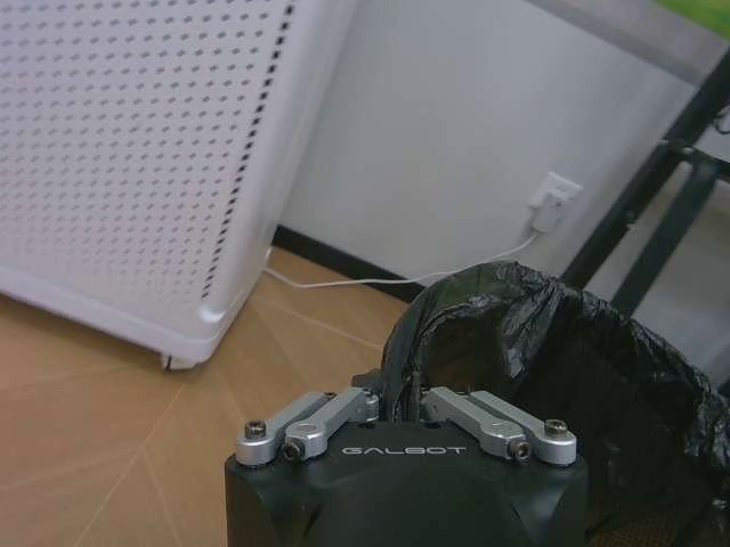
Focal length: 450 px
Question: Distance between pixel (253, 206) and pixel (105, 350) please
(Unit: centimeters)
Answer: 33.9 cm.

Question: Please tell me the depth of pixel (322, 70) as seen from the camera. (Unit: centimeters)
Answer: 56.8 cm.

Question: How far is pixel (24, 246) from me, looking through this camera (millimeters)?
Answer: 562 mm.

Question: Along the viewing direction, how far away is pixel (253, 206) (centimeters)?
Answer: 53.6 cm.

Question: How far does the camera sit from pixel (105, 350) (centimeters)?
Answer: 66.0 cm.

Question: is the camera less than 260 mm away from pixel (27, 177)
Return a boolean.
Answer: False

